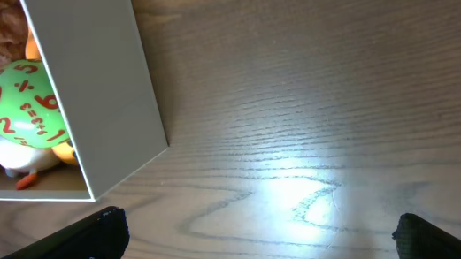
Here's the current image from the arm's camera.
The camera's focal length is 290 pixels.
The left/right gap between the gripper fingers and the green numbered ball measures 16.8 centimetres to the left.
The fingertips would draw even with the green numbered ball after a forward move of 11.5 centimetres.
